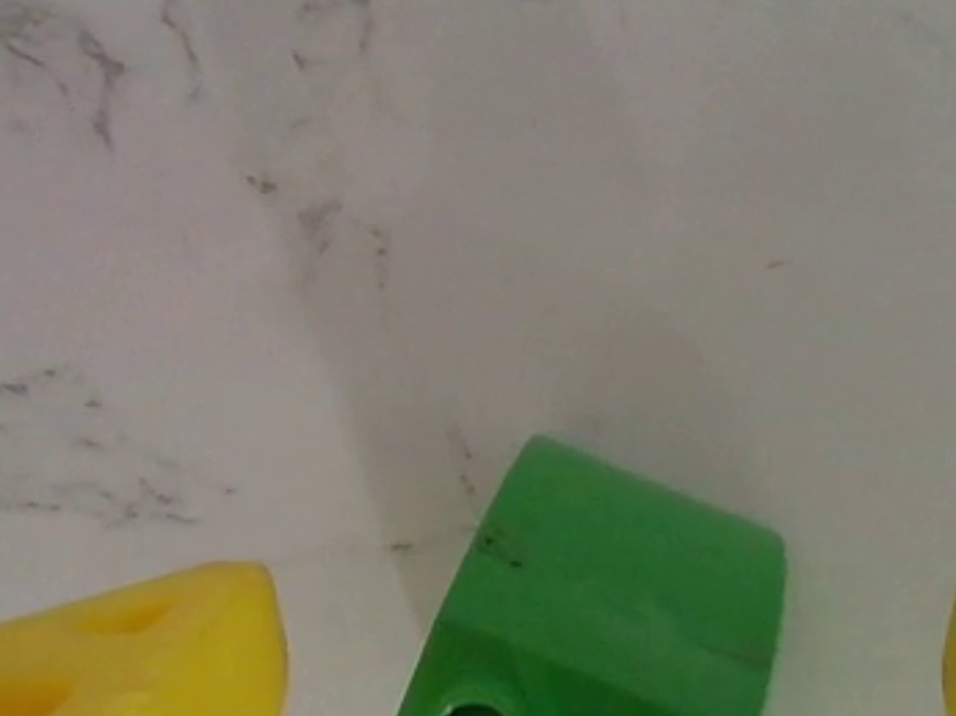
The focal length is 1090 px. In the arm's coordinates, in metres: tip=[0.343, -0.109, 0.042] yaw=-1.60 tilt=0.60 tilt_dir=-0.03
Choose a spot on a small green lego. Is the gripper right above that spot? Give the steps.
Small green lego: pixel (595, 667)
Going straight down, the gripper lands at: (615, 612)
Offset right in the image ≈ -0.001 m
Offset up in the image ≈ -0.004 m
Image right, in the arm's axes = (cos(yaw), sin(yaw)) = (cos(-1.60), sin(-1.60)) = (-0.029, -1.000)
Image up, in the arm's axes = (-sin(yaw), cos(yaw)) = (1.000, -0.029)
Move = offset right × image right + offset up × image up = -0.001 × (-0.029, -1.000) + (-0.004) × (1.000, -0.029) = (-0.004, 0.001) m
New position = tip + move = (0.343, -0.109) + (-0.004, 0.001) = (0.339, -0.108) m
Distance to move = √((-0.004)² + 0.001²) = 0.004 m
Lined up (within 0.02 m)? 0.004 < 0.02, so yes
